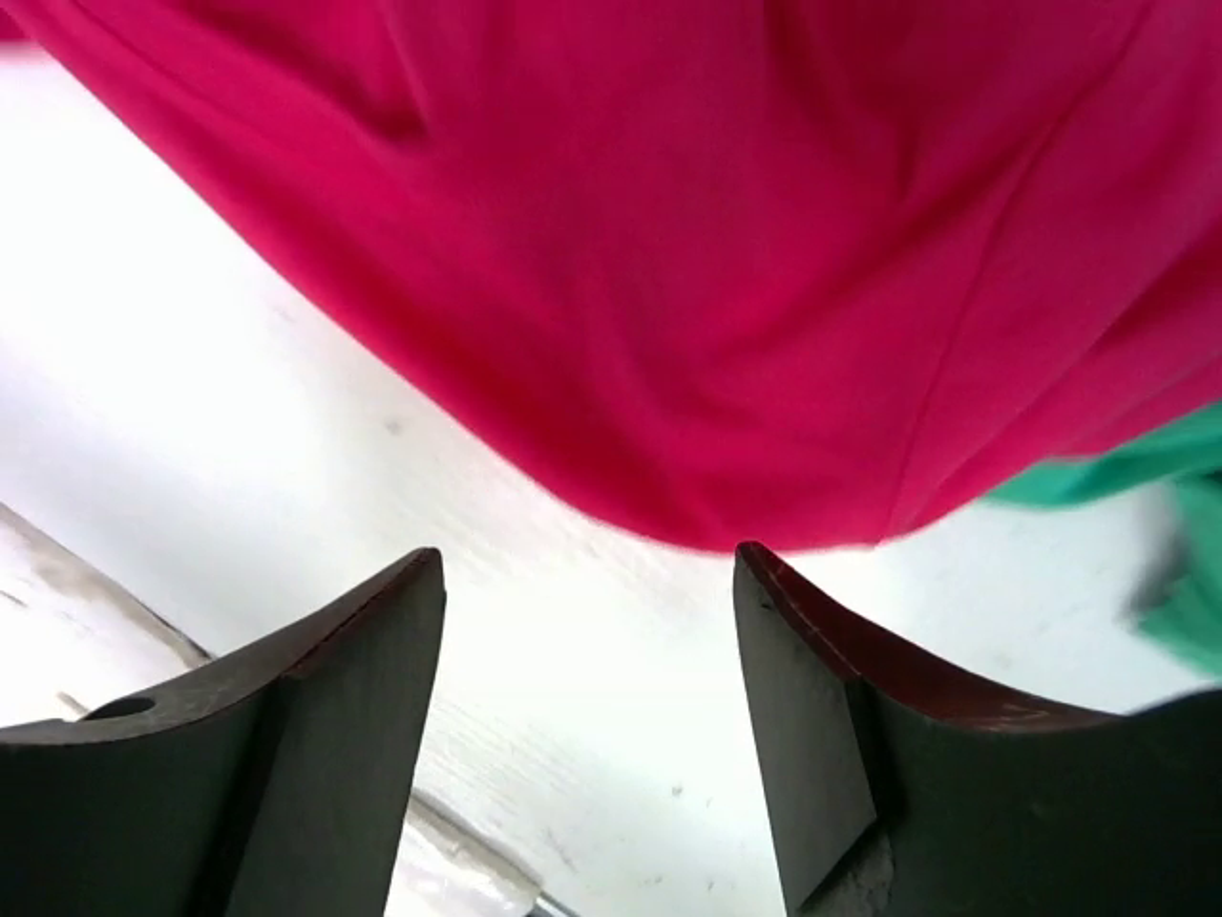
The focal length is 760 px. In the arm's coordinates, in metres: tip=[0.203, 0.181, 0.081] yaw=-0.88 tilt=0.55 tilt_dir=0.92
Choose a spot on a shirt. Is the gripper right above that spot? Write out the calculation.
Shirt: at (762, 249)
Going straight down, the gripper lands at: (624, 467)
Error right in the picture ≈ 0.034 m
Error up in the picture ≈ 0.055 m
Picture right, in the arm's axes = (cos(yaw), sin(yaw)) = (cos(-0.88), sin(-0.88)) = (0.637, -0.771)
Picture up, in the arm's axes = (-sin(yaw), cos(yaw)) = (0.771, 0.637)
Move = error right · picture right + error up · picture up = 0.034 · (0.637, -0.771) + 0.055 · (0.771, 0.637) = (0.064, 0.009) m
New position = tip + move = (0.203, 0.181) + (0.064, 0.009) = (0.267, 0.190) m
Distance to move = √(0.064² + 0.009²) = 0.065 m
Lined up (within 0.02 m)? 0.065 ≥ 0.02, so no
